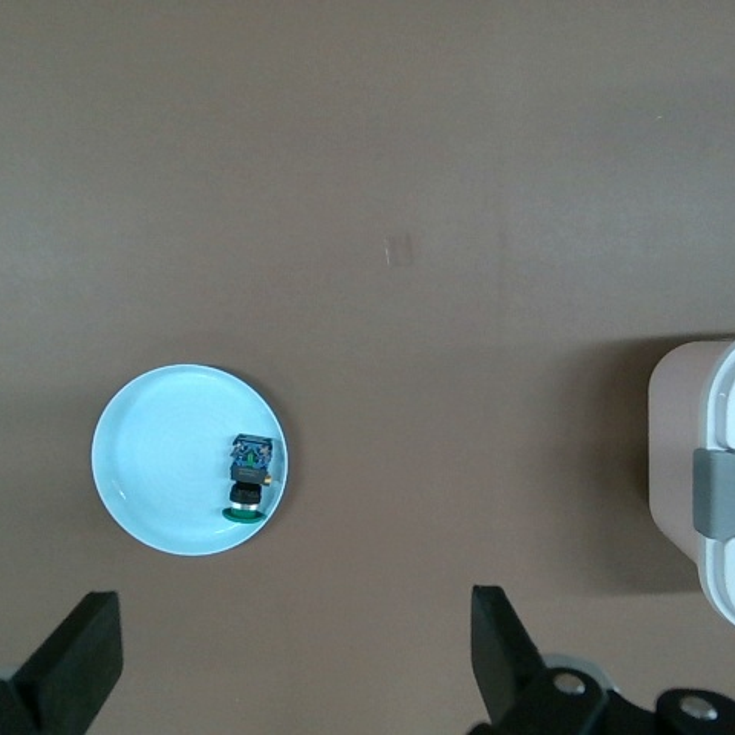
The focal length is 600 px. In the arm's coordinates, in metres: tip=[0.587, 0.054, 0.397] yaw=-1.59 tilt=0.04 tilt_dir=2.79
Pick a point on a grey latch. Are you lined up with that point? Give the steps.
Grey latch: pixel (723, 492)
Where the gripper would land: (332, 385)
Offset right in the image ≈ 0.279 m
Offset up in the image ≈ -0.057 m
Image right, in the arm's axes = (cos(yaw), sin(yaw)) = (cos(-1.59), sin(-1.59)) = (-0.019, -1.000)
Image up, in the arm's axes = (-sin(yaw), cos(yaw)) = (1.000, -0.019)
Move = offset right · image right + offset up · image up = 0.279 · (-0.019, -1.000) + (-0.057) · (1.000, -0.019) = (-0.062, -0.278) m
Target = tip + move = (0.587, 0.054) + (-0.062, -0.278) = (0.525, -0.224) m
Distance to move = √((-0.062)² + (-0.278)²) = 0.285 m
Lined up (within 0.02 m)? 0.285 ≥ 0.02, so no
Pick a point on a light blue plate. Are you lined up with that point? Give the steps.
Light blue plate: pixel (166, 460)
Where the gripper would land: (332, 385)
Offset right in the image ≈ -0.162 m
Offset up in the image ≈ -0.070 m
Image right, in the arm's axes = (cos(yaw), sin(yaw)) = (cos(-1.59), sin(-1.59)) = (-0.019, -1.000)
Image up, in the arm's axes = (-sin(yaw), cos(yaw)) = (1.000, -0.019)
Move = offset right · image right + offset up · image up = -0.162 · (-0.019, -1.000) + (-0.070) · (1.000, -0.019) = (-0.067, 0.163) m
Target = tip + move = (0.587, 0.054) + (-0.067, 0.163) = (0.520, 0.217) m
Distance to move = √((-0.067)² + 0.163²) = 0.176 m
Lined up (within 0.02 m)? 0.176 ≥ 0.02, so no
